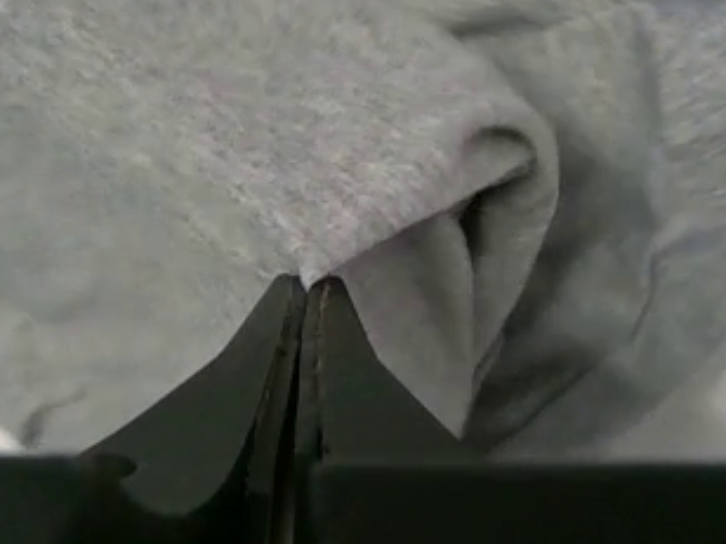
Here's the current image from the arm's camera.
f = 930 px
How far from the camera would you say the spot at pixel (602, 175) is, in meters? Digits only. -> 0.228
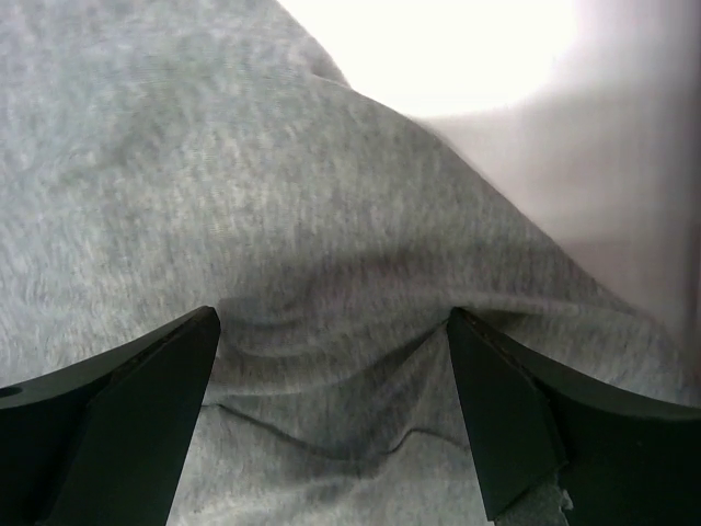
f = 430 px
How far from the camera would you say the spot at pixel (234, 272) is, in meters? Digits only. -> 0.147
